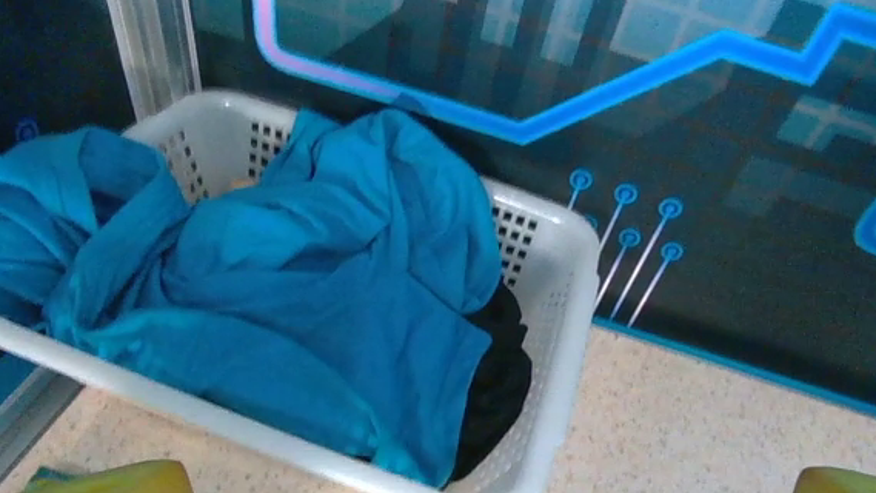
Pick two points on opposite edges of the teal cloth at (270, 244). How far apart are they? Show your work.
Actual span ≈ 28.8 cm
Endpoints: (15, 148), (462, 316)
Span in the image = √((462 − 15)² + (316 − 148)²) = 478 px
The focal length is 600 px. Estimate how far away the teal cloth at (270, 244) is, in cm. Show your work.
Depth = focal length × actual span ÷ span in the image = 600 × 28.8 ÷ 478 = 36.2 cm
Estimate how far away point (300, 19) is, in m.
0.43
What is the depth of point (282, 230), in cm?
37.8
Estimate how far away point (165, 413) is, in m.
0.30
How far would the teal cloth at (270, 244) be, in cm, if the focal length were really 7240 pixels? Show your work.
Depth = focal length × actual span ÷ span in the image = 7240 × 28.8 ÷ 478 = 436.2 cm
